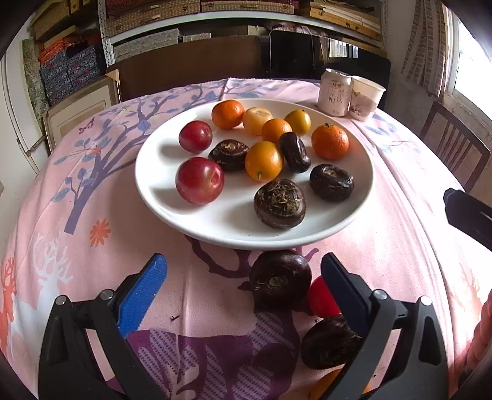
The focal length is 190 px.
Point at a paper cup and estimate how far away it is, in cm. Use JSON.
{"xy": [366, 93], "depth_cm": 25.8}
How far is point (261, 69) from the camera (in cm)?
89.1
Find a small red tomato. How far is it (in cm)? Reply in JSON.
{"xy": [199, 177], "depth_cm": 14.1}
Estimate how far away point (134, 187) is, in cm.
19.2
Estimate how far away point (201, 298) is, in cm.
12.2
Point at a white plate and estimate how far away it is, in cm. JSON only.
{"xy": [229, 222], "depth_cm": 15.2}
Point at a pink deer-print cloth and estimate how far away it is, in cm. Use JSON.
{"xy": [84, 231], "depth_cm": 15.5}
